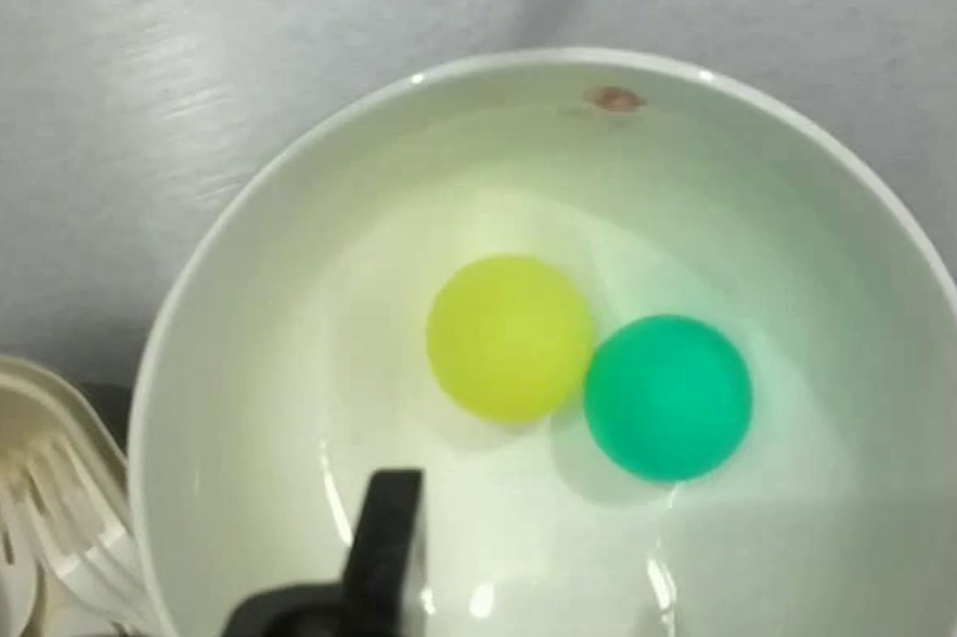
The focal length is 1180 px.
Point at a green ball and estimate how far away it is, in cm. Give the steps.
Pixel: (668, 398)
Opposite edges: (583, 398), (753, 398)
Span in pixels = 753 - 583 = 170 px
Actual span ~ 3.9 cm
Distance from the camera = focal length * actual span / span in pixels = 1180 * 3.9 / 170 = 27.1 cm
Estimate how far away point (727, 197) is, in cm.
26.0
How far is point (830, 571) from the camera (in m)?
0.276
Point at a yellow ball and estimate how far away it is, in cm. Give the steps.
Pixel: (509, 338)
Opposite edges: (510, 254), (510, 425)
Span in pixels = 425 - 254 = 171 px
Actual span ~ 4.0 cm
Distance from the camera = focal length * actual span / span in pixels = 1180 * 4.0 / 171 = 27.6 cm
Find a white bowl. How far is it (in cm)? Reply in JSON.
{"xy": [841, 562], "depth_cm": 27.5}
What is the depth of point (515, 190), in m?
0.279
